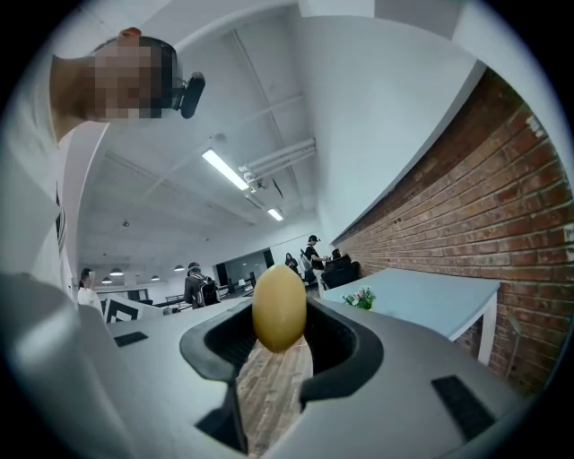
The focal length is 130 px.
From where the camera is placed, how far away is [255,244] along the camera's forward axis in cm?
546.5

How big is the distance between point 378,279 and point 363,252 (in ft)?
3.41

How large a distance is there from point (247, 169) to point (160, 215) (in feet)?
10.24

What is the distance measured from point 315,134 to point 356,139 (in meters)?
1.11

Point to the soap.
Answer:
(280, 308)

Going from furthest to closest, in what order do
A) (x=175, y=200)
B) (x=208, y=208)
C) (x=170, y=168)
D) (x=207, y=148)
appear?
1. (x=208, y=208)
2. (x=175, y=200)
3. (x=170, y=168)
4. (x=207, y=148)

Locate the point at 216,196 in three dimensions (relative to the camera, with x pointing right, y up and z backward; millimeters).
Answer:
(-1815, 919, -3327)

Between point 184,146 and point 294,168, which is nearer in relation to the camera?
point 184,146

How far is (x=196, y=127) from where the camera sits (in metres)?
1.48

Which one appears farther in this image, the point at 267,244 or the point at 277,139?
the point at 267,244

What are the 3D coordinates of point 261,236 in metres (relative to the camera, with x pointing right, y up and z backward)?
(-0.964, -0.206, -5.517)

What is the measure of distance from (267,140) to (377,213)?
6.782ft

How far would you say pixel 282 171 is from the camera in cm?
292.4

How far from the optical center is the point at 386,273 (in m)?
1.13

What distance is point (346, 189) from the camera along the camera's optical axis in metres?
1.50

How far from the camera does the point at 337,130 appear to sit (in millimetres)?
1056

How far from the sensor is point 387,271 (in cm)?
119.8

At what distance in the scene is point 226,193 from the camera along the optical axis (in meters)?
3.32
